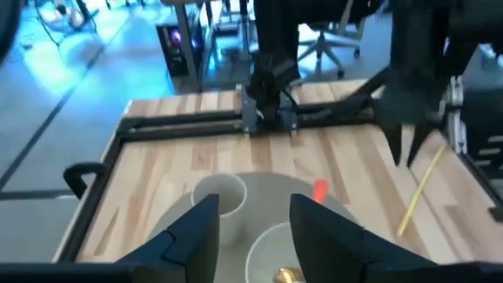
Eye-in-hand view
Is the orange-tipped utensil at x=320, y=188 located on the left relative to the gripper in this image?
no
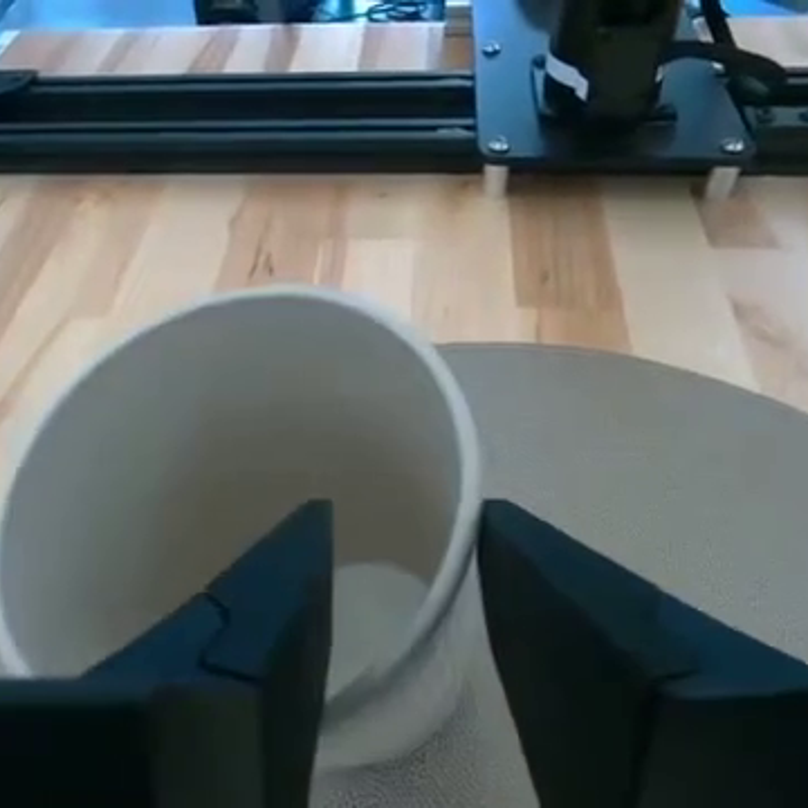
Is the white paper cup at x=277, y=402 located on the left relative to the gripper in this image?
yes
